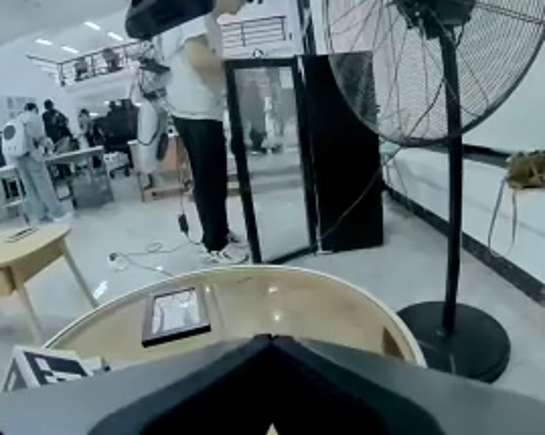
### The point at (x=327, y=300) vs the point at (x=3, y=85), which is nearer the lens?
point at (x=327, y=300)

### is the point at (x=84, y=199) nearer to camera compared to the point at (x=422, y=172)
No

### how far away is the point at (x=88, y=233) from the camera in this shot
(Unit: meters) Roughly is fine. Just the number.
2.9

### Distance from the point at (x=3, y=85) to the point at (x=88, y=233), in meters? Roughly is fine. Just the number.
3.8

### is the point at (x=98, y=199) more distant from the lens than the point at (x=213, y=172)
Yes

